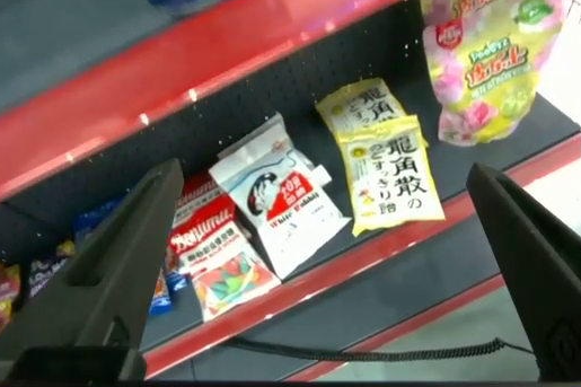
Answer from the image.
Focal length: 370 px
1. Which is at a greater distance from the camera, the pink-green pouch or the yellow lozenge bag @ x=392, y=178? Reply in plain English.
The yellow lozenge bag is farther.
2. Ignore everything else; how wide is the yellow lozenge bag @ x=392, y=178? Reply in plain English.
About 12.2 centimeters across.
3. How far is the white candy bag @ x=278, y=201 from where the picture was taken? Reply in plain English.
Approximately 58.0 centimeters.
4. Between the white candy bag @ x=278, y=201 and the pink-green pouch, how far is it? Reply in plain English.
That's roughly 35.2 centimeters.
